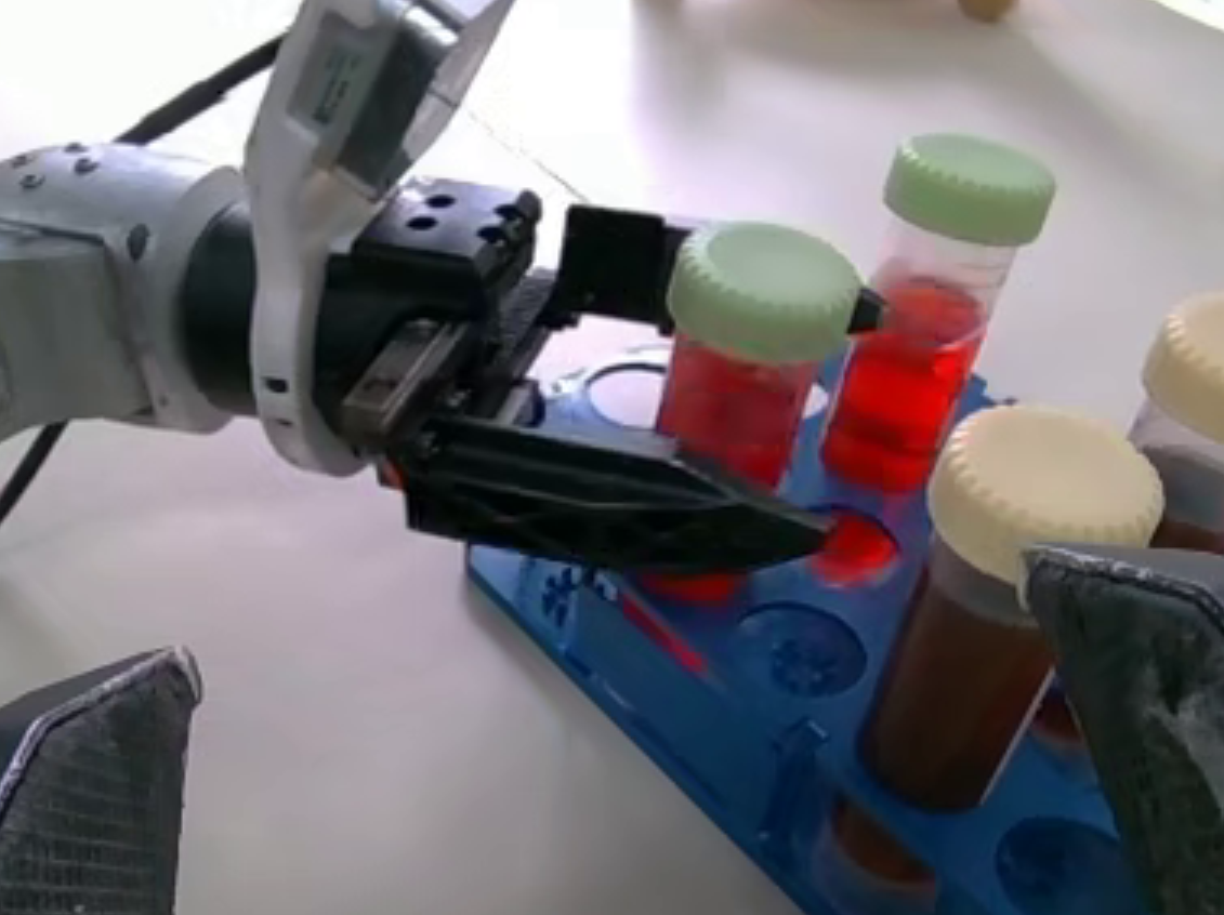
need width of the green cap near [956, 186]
Approx. 1.2 in
